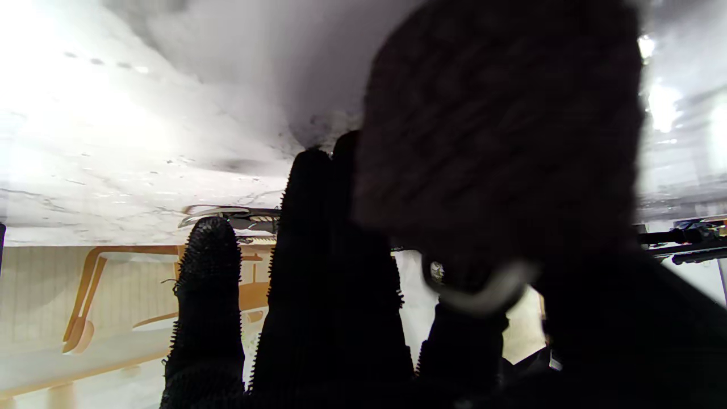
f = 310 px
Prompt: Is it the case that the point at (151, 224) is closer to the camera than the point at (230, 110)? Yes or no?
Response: No

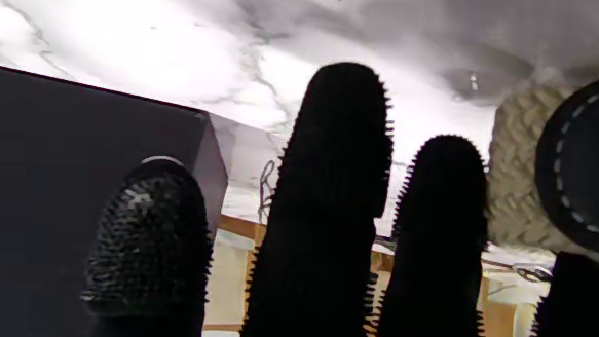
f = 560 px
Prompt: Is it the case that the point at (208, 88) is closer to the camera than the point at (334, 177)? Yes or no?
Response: No

